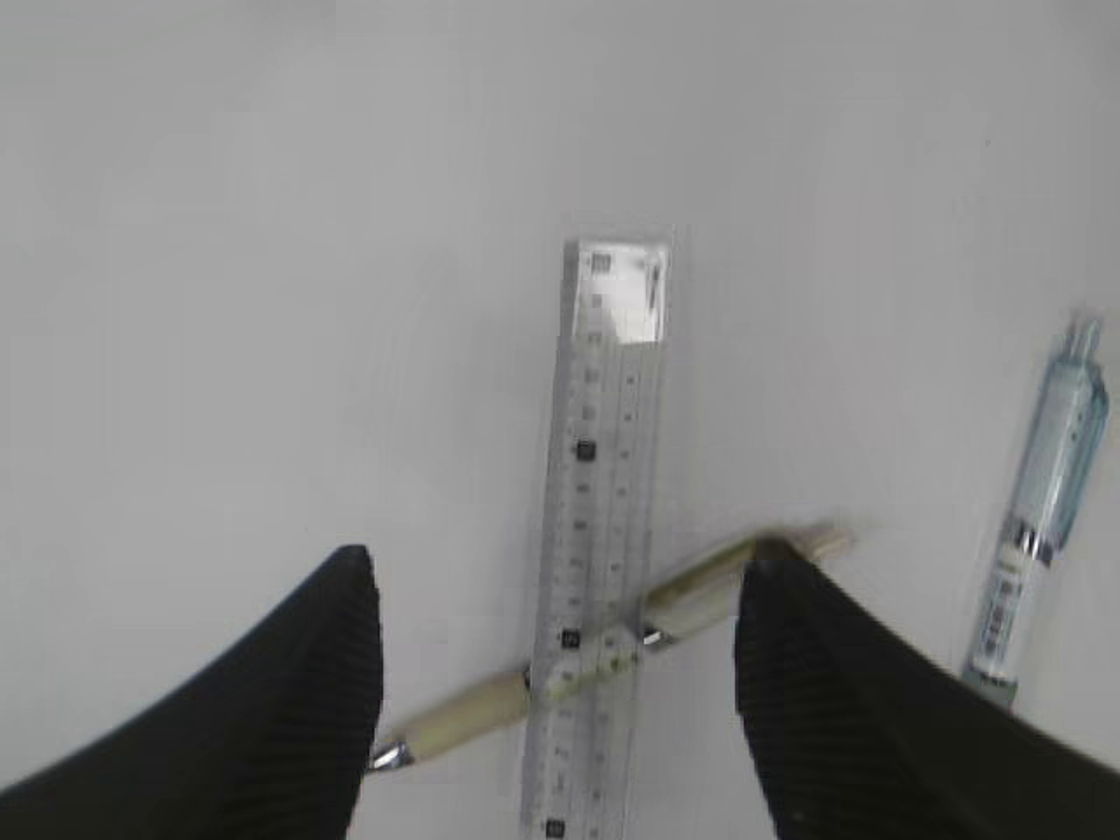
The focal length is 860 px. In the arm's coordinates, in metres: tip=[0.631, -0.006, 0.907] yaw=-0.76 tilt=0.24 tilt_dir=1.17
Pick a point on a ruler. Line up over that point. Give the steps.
Ruler: pixel (613, 301)
Going straight down, the gripper lands at: (583, 393)
Offset right in the picture ≈ 0.008 m
Offset up in the picture ≈ 0.025 m
Picture right, in the arm's axes = (cos(yaw), sin(yaw)) = (cos(-0.76), sin(-0.76)) = (0.725, -0.689)
Picture up, in the arm's axes = (-sin(yaw), cos(yaw)) = (0.689, 0.725)
Move = offset right × picture right + offset up × picture up = 0.008 × (0.725, -0.689) + 0.025 × (0.689, 0.725) = (0.023, 0.013) m
Goal = tip + move = (0.631, -0.006) + (0.023, 0.013) = (0.654, 0.007) m
Distance to move = √(0.023² + 0.013²) = 0.026 m
Lined up before the move (within 0.02 m)? 0.026 ≥ 0.02, so no
